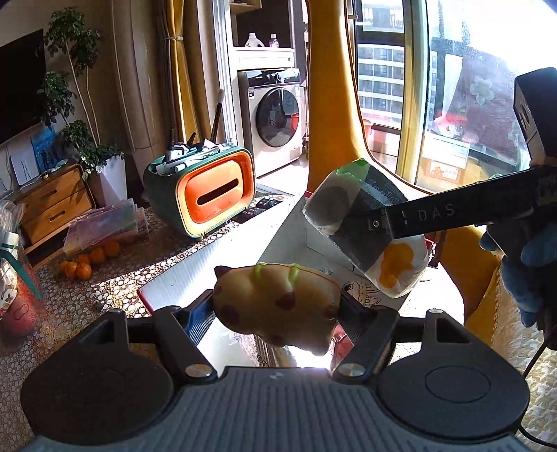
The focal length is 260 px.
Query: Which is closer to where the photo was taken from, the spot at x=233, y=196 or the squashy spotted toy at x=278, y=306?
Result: squashy spotted toy at x=278, y=306
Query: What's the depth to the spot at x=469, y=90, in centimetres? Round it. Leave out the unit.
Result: 132
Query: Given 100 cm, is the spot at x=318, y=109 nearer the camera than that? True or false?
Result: True.
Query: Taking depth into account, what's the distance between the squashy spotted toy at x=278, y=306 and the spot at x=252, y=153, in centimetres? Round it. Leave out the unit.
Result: 185
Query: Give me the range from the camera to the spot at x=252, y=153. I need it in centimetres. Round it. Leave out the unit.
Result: 186
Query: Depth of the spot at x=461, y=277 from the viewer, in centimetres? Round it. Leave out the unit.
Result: 65
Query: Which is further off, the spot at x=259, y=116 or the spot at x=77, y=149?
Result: spot at x=259, y=116
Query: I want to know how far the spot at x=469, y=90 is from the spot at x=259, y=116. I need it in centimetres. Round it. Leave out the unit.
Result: 163
